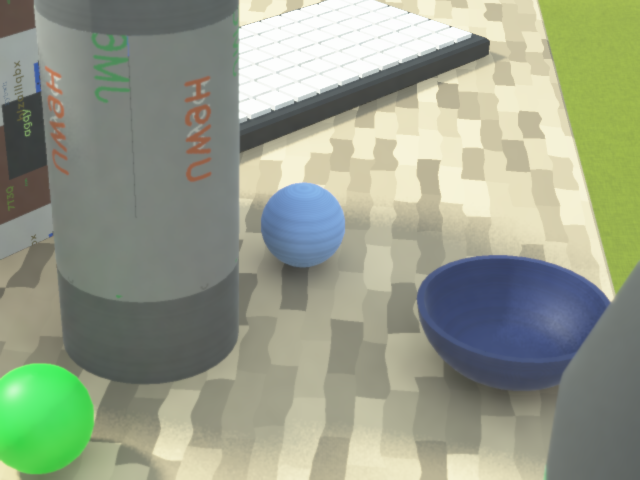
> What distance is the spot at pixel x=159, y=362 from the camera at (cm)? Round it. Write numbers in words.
Forty-nine centimetres
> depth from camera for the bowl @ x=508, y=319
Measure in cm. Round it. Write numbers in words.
Fifty-three centimetres
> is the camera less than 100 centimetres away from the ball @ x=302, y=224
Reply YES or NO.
YES
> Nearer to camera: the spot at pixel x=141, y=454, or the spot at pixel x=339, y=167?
The spot at pixel x=141, y=454
